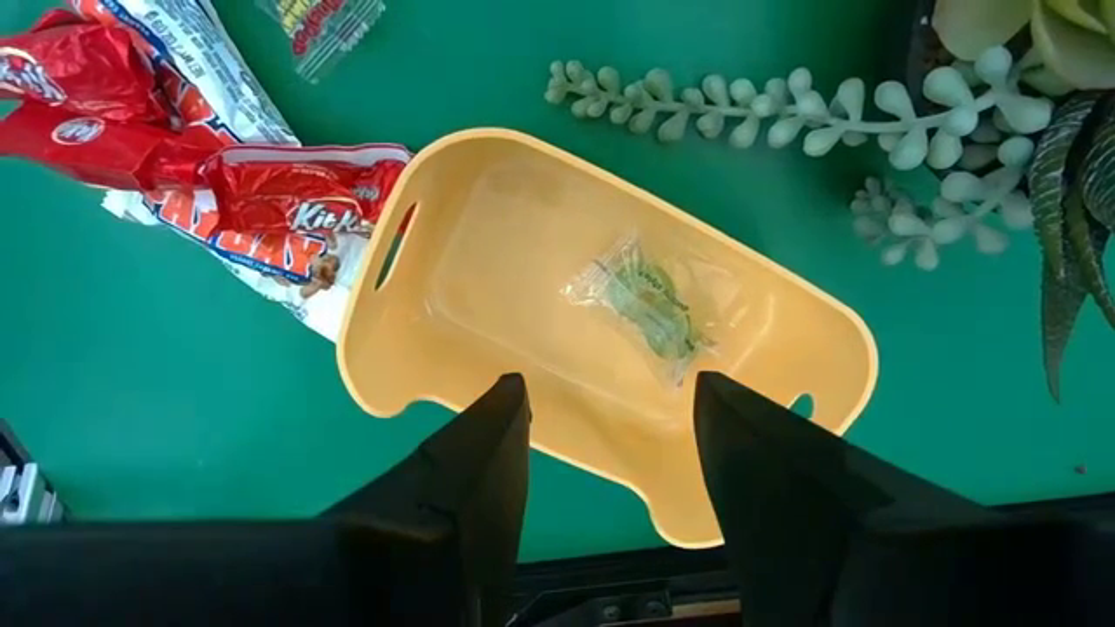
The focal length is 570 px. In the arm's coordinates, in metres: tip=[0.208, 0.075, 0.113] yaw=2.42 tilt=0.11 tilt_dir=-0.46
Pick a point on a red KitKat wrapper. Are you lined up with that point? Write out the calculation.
Red KitKat wrapper: pixel (117, 155)
Spot straight below the gripper: (616, 247)
Error right in the image ≈ -0.155 m
Error up in the image ≈ 0.037 m
Image right, in the arm's axes = (cos(yaw), sin(yaw)) = (cos(2.42), sin(2.42)) = (-0.751, 0.661)
Image up, in the arm's axes = (-sin(yaw), cos(yaw)) = (-0.661, -0.751)
Move = error right × image right + error up × image up = -0.155 × (-0.751, 0.661) + 0.037 × (-0.661, -0.751) = (0.092, -0.130) m
New position = tip + move = (0.208, 0.075) + (0.092, -0.130) = (0.300, -0.055) m
Distance to move = √(0.092² + (-0.130)²) = 0.159 m
Lined up (within 0.02 m)? 0.159 ≥ 0.02, so no
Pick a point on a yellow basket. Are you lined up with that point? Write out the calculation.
Yellow basket: pixel (466, 319)
Spot straight below the gripper: (616, 247)
Error right in the image ≈ -0.059 m
Error up in the image ≈ -0.032 m
Image right, in the arm's axes = (cos(yaw), sin(yaw)) = (cos(2.42), sin(2.42)) = (-0.751, 0.661)
Image up, in the arm's axes = (-sin(yaw), cos(yaw)) = (-0.661, -0.751)
Move = error right × image right + error up × image up = -0.059 × (-0.751, 0.661) + (-0.032) × (-0.661, -0.751) = (0.065, -0.015) m
New position = tip + move = (0.208, 0.075) + (0.065, -0.015) = (0.273, 0.060) m
Distance to move = √(0.065² + (-0.015)²) = 0.067 m
Lined up (within 0.02 m)? 0.067 ≥ 0.02, so no
